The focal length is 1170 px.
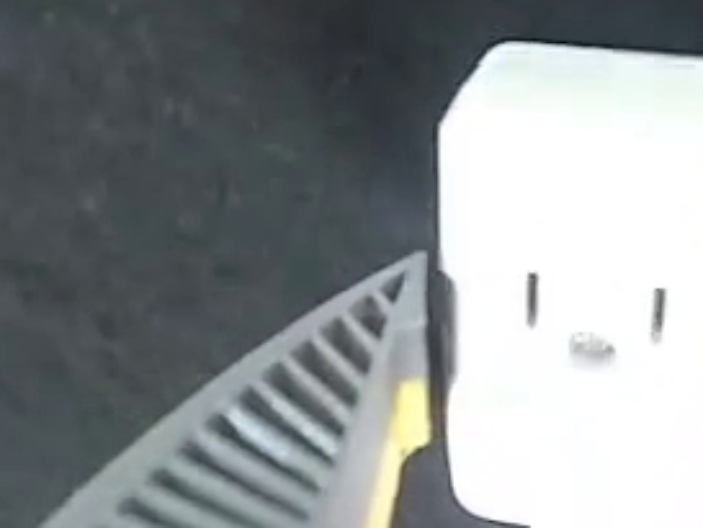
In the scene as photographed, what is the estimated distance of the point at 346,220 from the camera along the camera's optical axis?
134 mm

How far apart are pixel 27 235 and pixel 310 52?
0.041 m

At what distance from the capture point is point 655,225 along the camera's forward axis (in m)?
0.106

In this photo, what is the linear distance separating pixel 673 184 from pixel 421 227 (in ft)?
0.120

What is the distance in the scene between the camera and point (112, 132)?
0.133m

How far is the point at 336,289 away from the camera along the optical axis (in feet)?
0.455

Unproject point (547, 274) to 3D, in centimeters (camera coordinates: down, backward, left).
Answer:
(0.1, -11.2, -1.9)

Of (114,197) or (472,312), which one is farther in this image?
(114,197)

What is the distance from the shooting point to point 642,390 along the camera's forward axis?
0.380ft

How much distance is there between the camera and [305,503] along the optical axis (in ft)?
0.313

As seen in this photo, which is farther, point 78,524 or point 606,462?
point 606,462

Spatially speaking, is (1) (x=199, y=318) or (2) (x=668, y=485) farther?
(1) (x=199, y=318)

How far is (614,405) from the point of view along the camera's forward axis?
11.8 cm

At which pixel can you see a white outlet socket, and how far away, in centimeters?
(606, 256), 10.9 centimeters

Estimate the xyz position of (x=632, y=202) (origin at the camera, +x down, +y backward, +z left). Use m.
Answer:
(-0.005, -0.105, -0.025)

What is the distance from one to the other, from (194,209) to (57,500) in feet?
0.153

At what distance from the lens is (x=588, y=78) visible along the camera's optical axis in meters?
0.109

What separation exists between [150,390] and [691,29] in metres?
0.078
